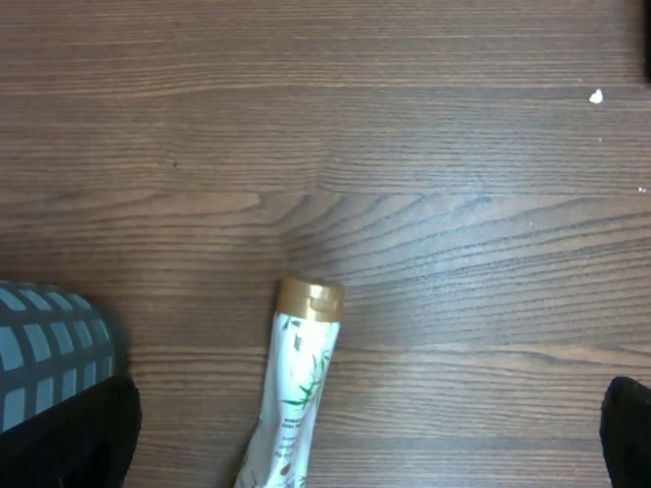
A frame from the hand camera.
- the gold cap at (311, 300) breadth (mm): 27
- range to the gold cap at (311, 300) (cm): 30.2
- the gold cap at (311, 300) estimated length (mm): 46
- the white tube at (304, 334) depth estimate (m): 0.299
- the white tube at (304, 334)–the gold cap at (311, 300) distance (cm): 2.3
